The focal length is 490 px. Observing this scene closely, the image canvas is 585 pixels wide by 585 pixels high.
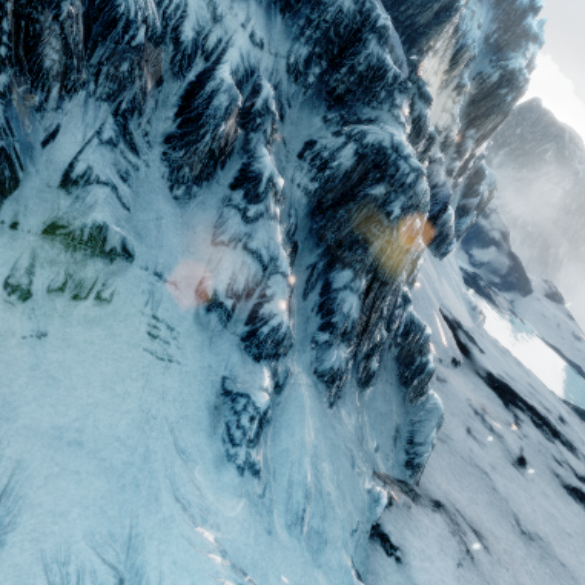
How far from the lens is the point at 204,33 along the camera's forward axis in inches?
174

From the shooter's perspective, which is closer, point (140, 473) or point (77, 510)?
point (77, 510)

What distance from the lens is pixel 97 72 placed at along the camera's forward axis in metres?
3.44

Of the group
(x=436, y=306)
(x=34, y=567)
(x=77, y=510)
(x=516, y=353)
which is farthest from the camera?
(x=516, y=353)

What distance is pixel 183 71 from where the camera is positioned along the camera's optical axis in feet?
13.8

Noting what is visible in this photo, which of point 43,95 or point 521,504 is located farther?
point 521,504

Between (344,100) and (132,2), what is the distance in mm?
3010

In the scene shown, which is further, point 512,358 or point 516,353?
point 516,353

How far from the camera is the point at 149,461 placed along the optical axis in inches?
122

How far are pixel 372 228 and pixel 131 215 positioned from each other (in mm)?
2664

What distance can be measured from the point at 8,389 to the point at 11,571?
2.89ft

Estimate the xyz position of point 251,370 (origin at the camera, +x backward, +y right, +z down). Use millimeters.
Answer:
(-4057, -319, 612)

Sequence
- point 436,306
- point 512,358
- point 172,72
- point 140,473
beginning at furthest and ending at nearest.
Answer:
point 512,358 → point 436,306 → point 172,72 → point 140,473

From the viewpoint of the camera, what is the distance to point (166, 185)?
3996 mm

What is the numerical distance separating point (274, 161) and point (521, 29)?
21270 mm

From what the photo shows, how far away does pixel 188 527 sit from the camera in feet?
10.1

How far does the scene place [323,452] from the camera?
4762 mm

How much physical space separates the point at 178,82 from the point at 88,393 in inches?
105

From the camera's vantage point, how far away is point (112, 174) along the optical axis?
3549 mm

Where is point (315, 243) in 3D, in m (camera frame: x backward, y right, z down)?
(-5.34, 0.27, -0.56)

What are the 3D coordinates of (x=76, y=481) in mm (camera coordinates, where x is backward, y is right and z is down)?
(-2729, -1120, 971)

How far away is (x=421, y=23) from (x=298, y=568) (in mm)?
17516

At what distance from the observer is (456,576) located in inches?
216
